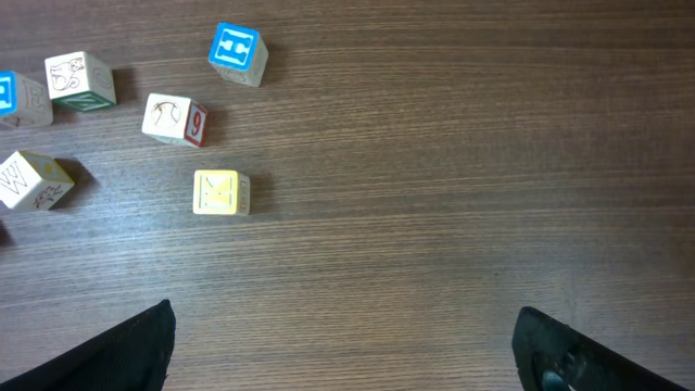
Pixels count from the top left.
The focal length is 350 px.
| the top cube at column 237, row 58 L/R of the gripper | Left. |
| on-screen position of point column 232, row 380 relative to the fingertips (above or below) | Below. |
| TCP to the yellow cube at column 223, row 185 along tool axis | 146 mm. |
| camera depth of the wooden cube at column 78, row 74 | 248 mm. |
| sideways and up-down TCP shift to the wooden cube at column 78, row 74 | 190 mm left; 46 mm up. |
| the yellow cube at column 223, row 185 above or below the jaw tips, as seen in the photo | Above. |
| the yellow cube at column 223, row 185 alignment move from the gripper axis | 83 mm left; 22 mm down. |
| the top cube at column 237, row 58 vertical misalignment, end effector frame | 56 mm up. |
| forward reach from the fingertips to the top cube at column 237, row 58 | 192 mm. |
